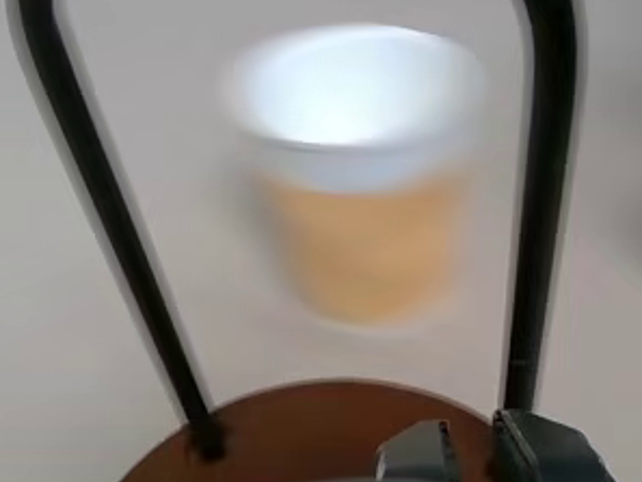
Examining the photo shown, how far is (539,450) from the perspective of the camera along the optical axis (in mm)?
80

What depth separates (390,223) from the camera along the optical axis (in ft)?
0.88

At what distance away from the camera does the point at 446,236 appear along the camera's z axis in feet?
0.95

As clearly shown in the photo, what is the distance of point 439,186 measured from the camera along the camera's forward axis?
26.9 centimetres

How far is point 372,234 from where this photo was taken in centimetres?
26.8

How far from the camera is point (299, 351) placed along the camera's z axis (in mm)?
293

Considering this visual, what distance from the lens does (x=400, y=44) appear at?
30.5cm

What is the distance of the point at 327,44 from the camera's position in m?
0.30
